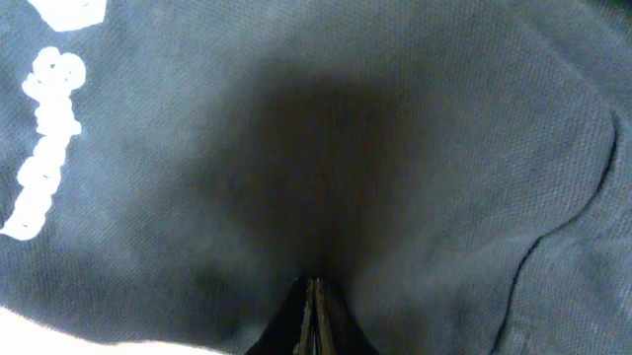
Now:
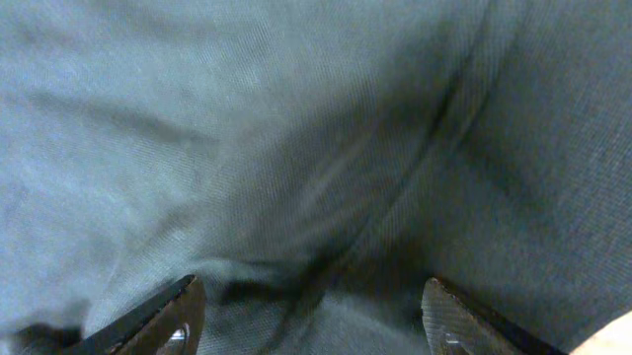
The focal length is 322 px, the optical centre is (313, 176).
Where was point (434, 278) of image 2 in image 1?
on the gripper
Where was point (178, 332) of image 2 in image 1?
on the gripper
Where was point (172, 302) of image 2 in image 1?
on the gripper
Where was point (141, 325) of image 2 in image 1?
on the gripper
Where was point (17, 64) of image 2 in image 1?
out of view
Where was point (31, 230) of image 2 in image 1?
out of view
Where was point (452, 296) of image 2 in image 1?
on the gripper
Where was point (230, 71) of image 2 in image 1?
out of view
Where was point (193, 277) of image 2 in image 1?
on the gripper
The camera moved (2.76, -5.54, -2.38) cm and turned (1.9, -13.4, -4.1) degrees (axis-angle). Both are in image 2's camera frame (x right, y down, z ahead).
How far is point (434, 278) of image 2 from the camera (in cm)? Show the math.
In image 1: it moves with the camera, so can't triangulate
Depth ~ 8.9 cm
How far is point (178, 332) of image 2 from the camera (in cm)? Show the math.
In image 1: it moves with the camera, so can't triangulate
Depth ~ 7.9 cm
